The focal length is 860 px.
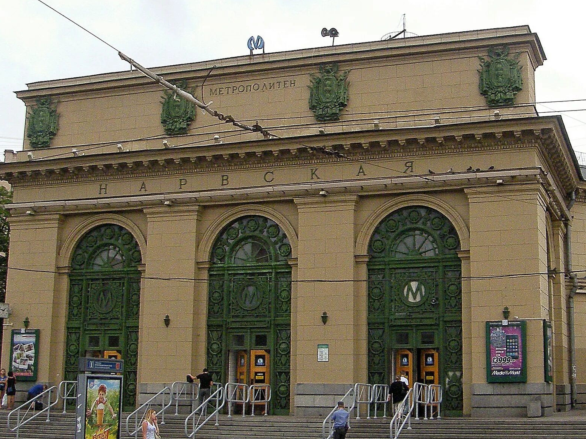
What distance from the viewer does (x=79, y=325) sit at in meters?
34.1

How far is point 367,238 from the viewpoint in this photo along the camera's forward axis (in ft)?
98.2

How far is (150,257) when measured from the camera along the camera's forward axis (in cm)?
3273

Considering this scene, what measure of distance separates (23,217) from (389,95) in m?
15.7

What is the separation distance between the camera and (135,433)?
26.6 m

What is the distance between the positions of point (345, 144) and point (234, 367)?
908 centimetres

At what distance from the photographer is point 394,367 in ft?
96.2

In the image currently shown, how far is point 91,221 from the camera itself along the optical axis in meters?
34.5

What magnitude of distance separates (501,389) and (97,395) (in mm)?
13529

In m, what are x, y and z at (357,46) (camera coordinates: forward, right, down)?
(31.14, 2.38, -6.34)

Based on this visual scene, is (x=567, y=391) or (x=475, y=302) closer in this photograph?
(x=475, y=302)

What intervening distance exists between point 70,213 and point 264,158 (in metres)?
8.63

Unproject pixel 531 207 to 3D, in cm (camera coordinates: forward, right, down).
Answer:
(2756, 784, -38)

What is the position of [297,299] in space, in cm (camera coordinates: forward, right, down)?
(3033, 19, 281)

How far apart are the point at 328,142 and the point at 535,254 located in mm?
8205

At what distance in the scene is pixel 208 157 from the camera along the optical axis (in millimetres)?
32066

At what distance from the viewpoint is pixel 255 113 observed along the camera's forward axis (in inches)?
1269

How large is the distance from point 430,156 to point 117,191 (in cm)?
1248

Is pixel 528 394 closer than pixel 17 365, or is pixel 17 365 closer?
pixel 528 394

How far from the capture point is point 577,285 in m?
37.7

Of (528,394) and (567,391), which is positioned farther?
(567,391)
